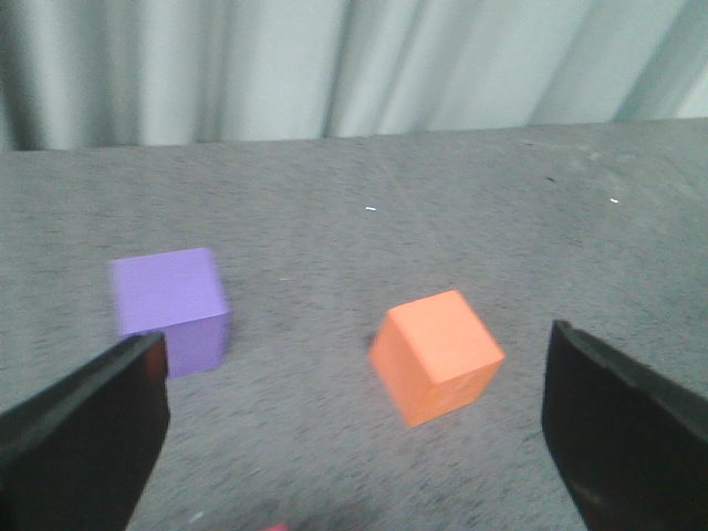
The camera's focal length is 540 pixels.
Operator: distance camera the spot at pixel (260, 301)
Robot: Around 429 mm
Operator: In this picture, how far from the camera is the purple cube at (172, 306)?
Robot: Around 337 mm
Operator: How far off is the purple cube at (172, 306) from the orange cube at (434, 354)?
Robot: Around 169 mm
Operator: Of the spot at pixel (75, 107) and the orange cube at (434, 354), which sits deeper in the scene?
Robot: The spot at pixel (75, 107)
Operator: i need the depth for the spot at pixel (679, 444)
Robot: Around 67 mm
